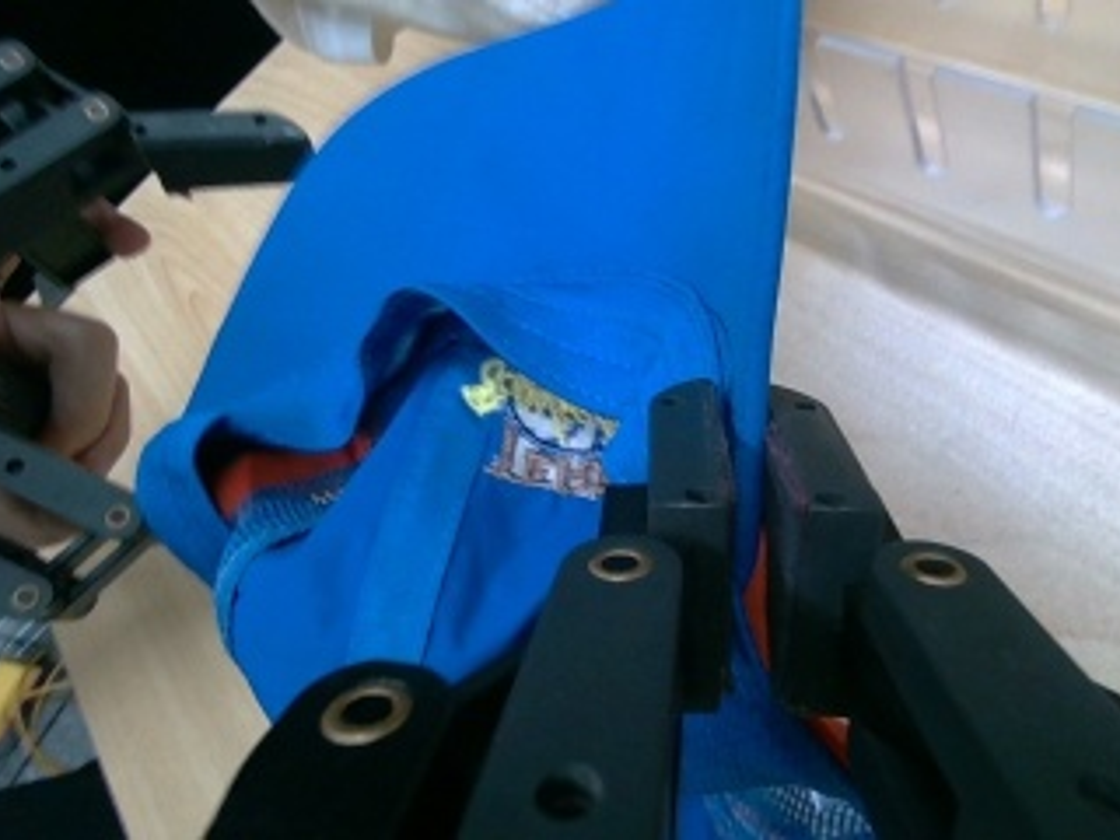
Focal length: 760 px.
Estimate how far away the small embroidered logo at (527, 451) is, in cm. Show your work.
Real size ~ 2.2 cm
Opposite edges: (512, 481), (556, 397)
Size in the image = sqrt((556 - 512)**2 + (481 - 397)**2) = 95 px
Depth = focal length * real size / size in the image = 760 * 2.2 / 95 = 17.6 cm
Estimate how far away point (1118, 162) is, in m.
0.184
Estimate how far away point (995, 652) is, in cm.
6.0
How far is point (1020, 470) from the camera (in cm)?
21.2
